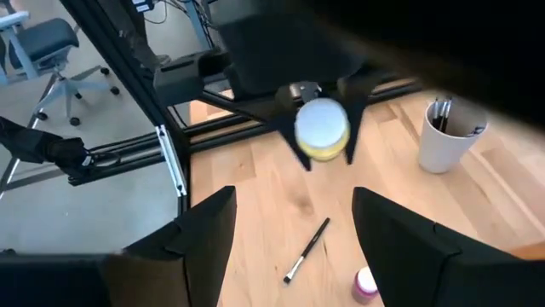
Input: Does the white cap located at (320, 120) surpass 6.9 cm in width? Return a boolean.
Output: False
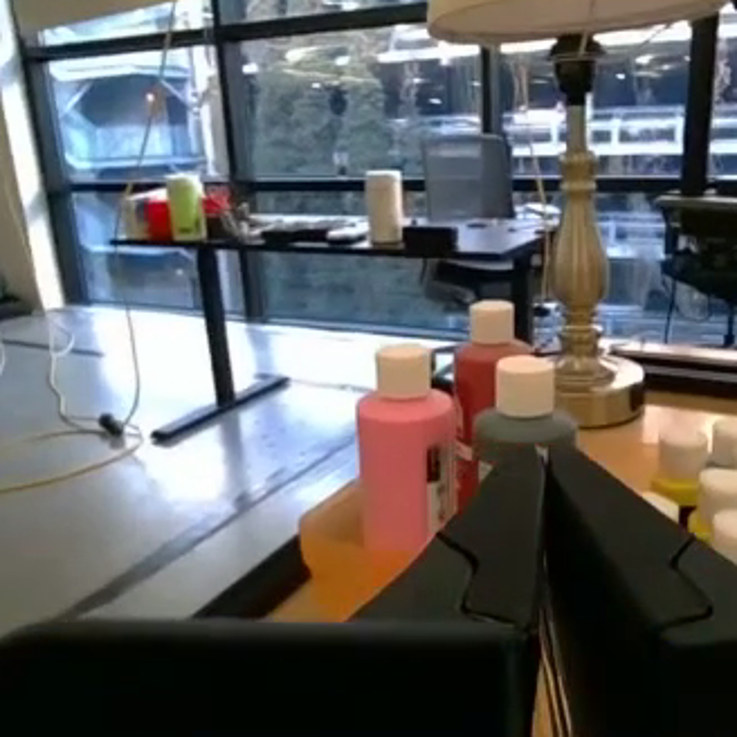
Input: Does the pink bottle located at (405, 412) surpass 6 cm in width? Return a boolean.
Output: False
